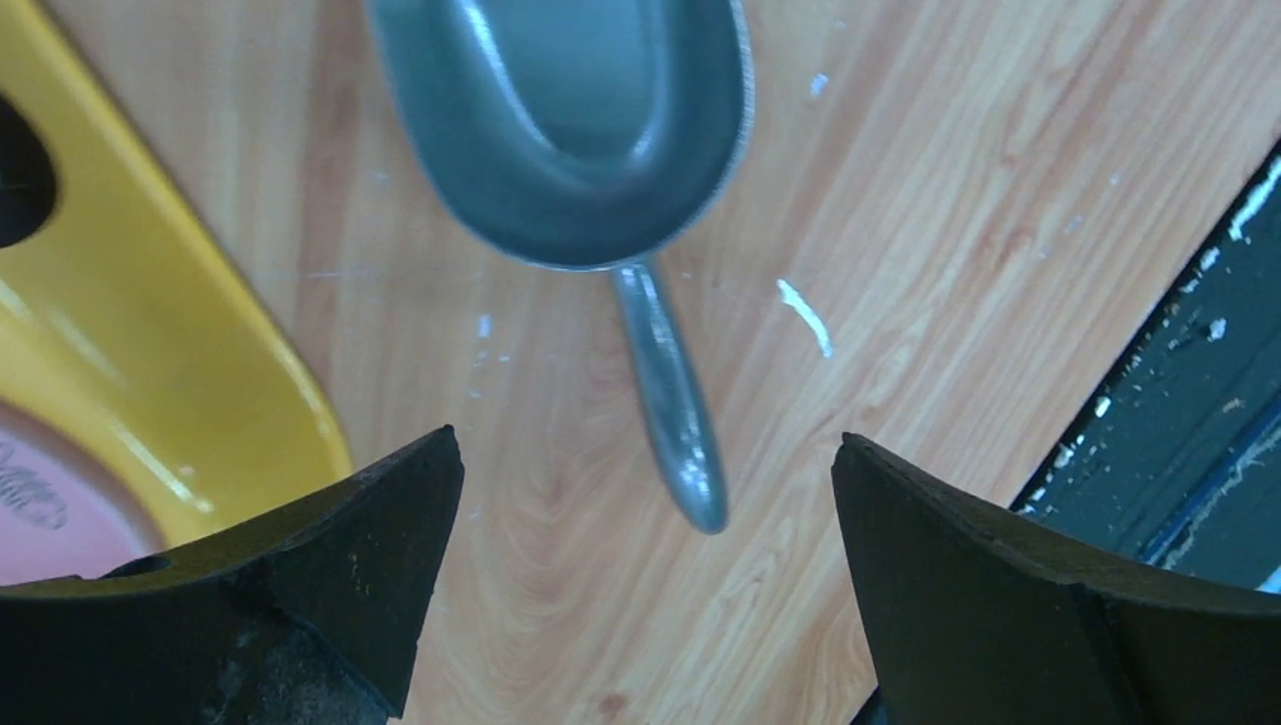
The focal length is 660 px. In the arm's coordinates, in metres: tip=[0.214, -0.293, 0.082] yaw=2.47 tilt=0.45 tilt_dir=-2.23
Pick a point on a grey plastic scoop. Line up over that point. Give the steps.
Grey plastic scoop: pixel (576, 98)
Where the gripper would land: (648, 327)
Gap right in the picture ≈ -0.021 m
Gap up in the picture ≈ 0.070 m
Picture right, in the arm's axes = (cos(yaw), sin(yaw)) = (cos(2.47), sin(2.47)) = (-0.783, 0.622)
Picture up, in the arm's axes = (-sin(yaw), cos(yaw)) = (-0.622, -0.783)
Move = gap right · picture right + gap up · picture up = -0.021 · (-0.783, 0.622) + 0.070 · (-0.622, -0.783) = (-0.027, -0.068) m
New position = tip + move = (0.214, -0.293) + (-0.027, -0.068) = (0.187, -0.361) m
Length of the move = √((-0.027)² + (-0.068)²) = 0.073 m
Lined up before the move (within 0.02 m)? 0.073 ≥ 0.02, so no
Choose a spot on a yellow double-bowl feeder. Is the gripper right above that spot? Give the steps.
Yellow double-bowl feeder: pixel (171, 434)
Where the gripper would land: (648, 327)
Gap right in the picture ≈ -0.140 m
Gap up in the picture ≈ -0.022 m
Picture right, in the arm's axes = (cos(yaw), sin(yaw)) = (cos(2.47), sin(2.47)) = (-0.783, 0.622)
Picture up, in the arm's axes = (-sin(yaw), cos(yaw)) = (-0.622, -0.783)
Move = gap right · picture right + gap up · picture up = -0.140 · (-0.783, 0.622) + (-0.022) · (-0.622, -0.783) = (0.123, -0.070) m
New position = tip + move = (0.214, -0.293) + (0.123, -0.070) = (0.337, -0.363) m
Length of the move = √(0.123² + (-0.070)²) = 0.142 m
Lined up (within 0.02 m)? 0.142 ≥ 0.02, so no
